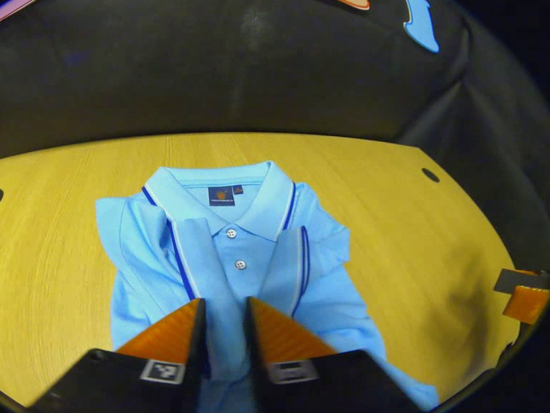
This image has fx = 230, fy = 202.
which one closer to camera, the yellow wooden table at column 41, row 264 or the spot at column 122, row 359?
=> the spot at column 122, row 359
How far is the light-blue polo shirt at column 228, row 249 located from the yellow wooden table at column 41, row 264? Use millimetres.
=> approx. 178 millimeters
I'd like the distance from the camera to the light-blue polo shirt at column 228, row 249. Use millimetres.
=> approx. 183 millimeters
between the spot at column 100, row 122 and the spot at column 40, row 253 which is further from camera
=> the spot at column 100, row 122
